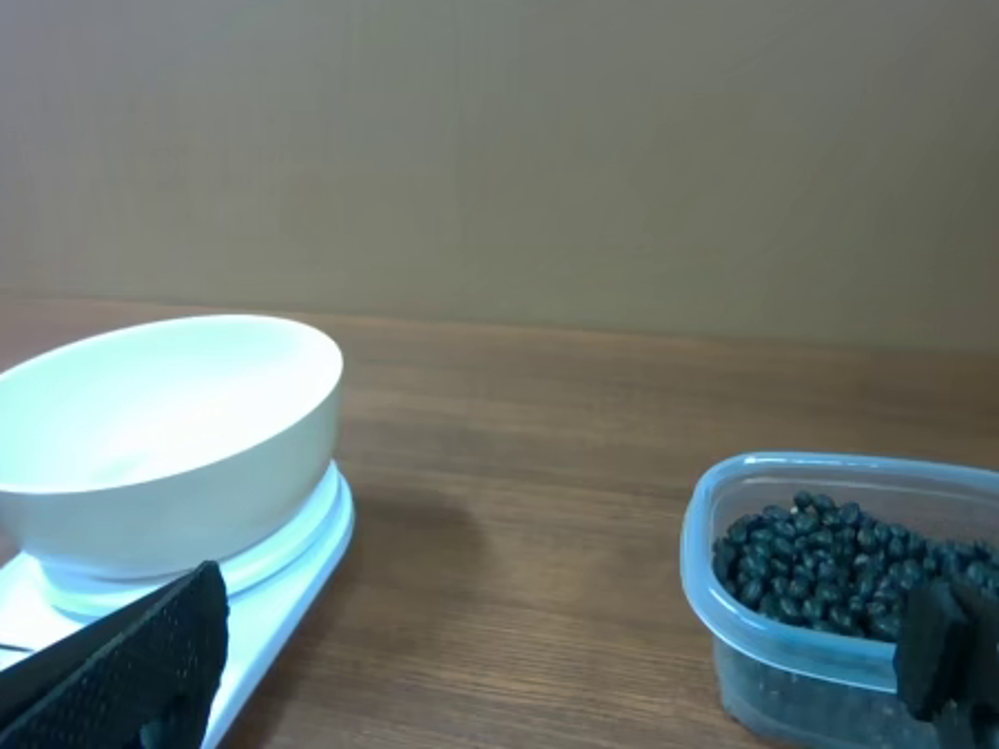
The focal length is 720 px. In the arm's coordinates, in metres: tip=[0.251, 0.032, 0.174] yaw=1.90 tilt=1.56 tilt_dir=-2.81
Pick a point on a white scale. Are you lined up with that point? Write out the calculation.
White scale: at (34, 603)
Where the gripper would land, going straight down: below the image
Offset right in the image ≈ -0.244 m
Offset up in the image ≈ 0.165 m
Image right, in the arm's axes = (cos(yaw), sin(yaw)) = (cos(1.90), sin(1.90)) = (-0.323, 0.946)
Image up, in the arm's axes = (-sin(yaw), cos(yaw)) = (-0.946, -0.323)
Move = offset right × image right + offset up × image up = -0.244 × (-0.323, 0.946) + 0.165 × (-0.946, -0.323) = (-0.077, -0.284) m
New position = tip + move = (0.251, 0.032) + (-0.077, -0.284) = (0.174, -0.252) m
Length of the move = √((-0.077)² + (-0.284)²) = 0.294 m
Lined up (within 0.02 m)? 0.294 ≥ 0.02, so no
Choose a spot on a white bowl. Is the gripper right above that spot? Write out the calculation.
White bowl: at (136, 450)
Where the gripper would land, going straight down: below the image
Offset right in the image ≈ -0.242 m
Offset up in the image ≈ 0.254 m
Image right, in the arm's axes = (cos(yaw), sin(yaw)) = (cos(1.90), sin(1.90)) = (-0.323, 0.946)
Image up, in the arm's axes = (-sin(yaw), cos(yaw)) = (-0.946, -0.323)
Move = offset right × image right + offset up × image up = -0.242 × (-0.323, 0.946) + 0.254 × (-0.946, -0.323) = (-0.162, -0.311) m
New position = tip + move = (0.251, 0.032) + (-0.162, -0.311) = (0.089, -0.279) m
Length of the move = √((-0.162)² + (-0.311)²) = 0.351 m
Lined up (within 0.02 m)? 0.351 ≥ 0.02, so no
